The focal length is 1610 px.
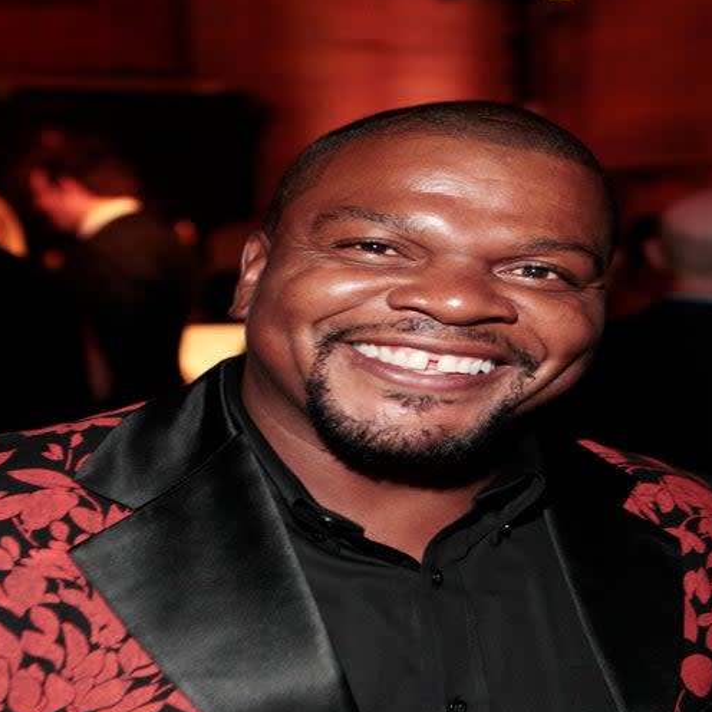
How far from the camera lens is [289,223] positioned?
152 centimetres

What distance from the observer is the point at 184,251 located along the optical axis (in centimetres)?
477

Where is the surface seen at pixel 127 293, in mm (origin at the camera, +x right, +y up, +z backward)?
(-641, 175, -4519)

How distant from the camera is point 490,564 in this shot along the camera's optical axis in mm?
1526

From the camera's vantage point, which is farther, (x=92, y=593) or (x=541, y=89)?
(x=541, y=89)

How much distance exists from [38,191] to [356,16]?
15.4 ft

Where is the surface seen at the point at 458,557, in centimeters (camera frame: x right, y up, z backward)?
(10, -19, -150)

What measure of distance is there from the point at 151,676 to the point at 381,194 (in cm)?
47

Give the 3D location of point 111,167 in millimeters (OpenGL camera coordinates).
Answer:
(-765, 590, -5045)

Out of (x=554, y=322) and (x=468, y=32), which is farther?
(x=468, y=32)

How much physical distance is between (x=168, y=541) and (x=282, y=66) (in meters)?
8.19

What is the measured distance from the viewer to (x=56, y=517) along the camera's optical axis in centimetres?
141

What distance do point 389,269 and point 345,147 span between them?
0.49ft

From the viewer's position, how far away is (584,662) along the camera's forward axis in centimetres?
151

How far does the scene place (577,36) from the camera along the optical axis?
9.51 meters

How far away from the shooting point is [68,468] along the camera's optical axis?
1465 mm

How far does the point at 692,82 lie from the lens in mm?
8455

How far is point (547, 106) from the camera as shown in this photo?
386 inches

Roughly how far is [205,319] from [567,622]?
4499mm

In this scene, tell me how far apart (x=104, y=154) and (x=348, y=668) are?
3.92 m
